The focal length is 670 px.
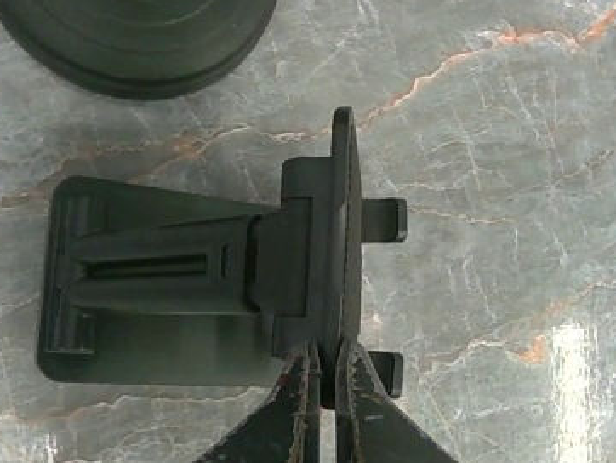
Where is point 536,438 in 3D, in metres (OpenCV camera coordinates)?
(0.108, 0.098, 0.305)

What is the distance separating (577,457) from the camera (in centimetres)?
31.1

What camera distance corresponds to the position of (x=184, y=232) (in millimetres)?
186

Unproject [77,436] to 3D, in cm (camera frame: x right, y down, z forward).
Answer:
(-8.6, 7.7, 24.8)

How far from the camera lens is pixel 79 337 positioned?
0.765 feet

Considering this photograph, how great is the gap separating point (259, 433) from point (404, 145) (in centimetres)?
22.0

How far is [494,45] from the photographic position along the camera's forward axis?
313 millimetres

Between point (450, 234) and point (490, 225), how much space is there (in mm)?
22

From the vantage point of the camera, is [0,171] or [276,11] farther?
[276,11]

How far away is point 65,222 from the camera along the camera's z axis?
23.2 centimetres

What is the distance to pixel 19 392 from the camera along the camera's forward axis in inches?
9.60

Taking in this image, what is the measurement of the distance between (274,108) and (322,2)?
5.1 centimetres

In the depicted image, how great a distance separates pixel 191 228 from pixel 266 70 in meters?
0.117

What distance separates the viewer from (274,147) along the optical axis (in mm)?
279

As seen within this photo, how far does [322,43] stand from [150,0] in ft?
0.242

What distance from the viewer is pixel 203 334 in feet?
0.833

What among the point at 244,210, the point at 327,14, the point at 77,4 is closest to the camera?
the point at 77,4

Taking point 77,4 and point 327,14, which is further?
point 327,14

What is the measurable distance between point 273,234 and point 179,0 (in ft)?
0.431

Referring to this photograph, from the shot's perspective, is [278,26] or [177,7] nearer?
[177,7]

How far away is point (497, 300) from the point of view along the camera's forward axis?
0.304 m

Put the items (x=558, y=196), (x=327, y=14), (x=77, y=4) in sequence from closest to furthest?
(x=77, y=4)
(x=327, y=14)
(x=558, y=196)

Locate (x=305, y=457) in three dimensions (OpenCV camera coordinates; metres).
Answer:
(0.000, 0.028, 0.083)
